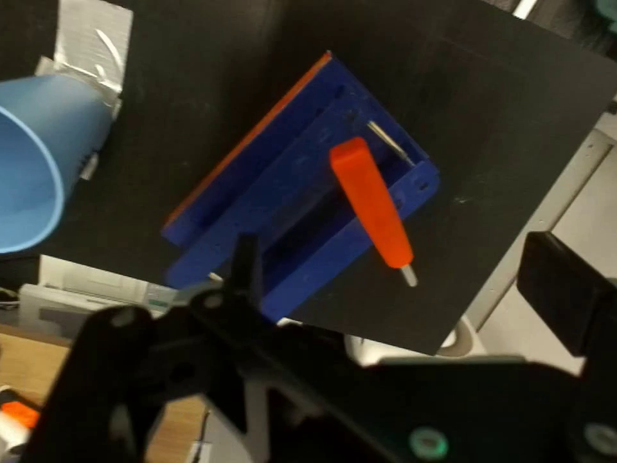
<question>In this image, which is closer: pixel (x=6, y=28) or pixel (x=309, y=370)?</question>
<answer>Pixel (x=309, y=370)</answer>
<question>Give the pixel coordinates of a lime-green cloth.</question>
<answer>No lime-green cloth visible</answer>
<question>Give a pixel on a dark blue rack, and its distance along the optical axis in centimetres.</question>
<answer>(x=281, y=193), 34.9 centimeters</answer>
